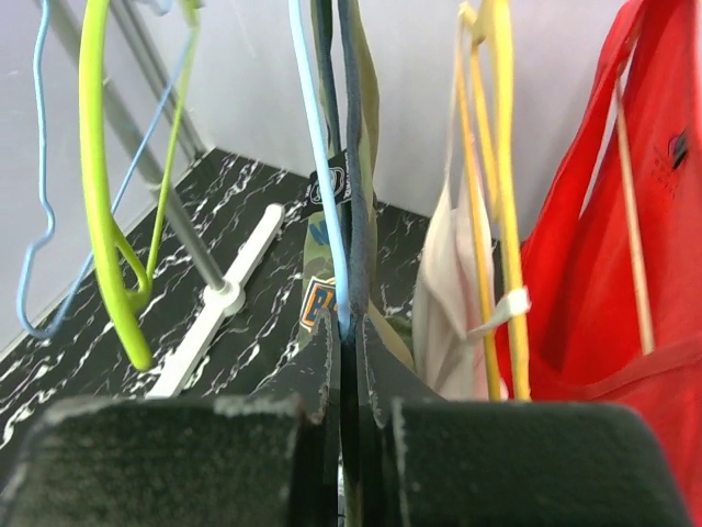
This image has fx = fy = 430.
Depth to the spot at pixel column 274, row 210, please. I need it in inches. 29.4 inches
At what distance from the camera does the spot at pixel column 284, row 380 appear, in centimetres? 8.8 centimetres
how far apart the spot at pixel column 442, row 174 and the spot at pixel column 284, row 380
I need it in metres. 0.598 metres
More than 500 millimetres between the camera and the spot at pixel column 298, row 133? yes
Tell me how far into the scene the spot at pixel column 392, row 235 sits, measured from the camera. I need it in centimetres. 72.0 centimetres
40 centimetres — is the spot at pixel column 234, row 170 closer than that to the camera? no
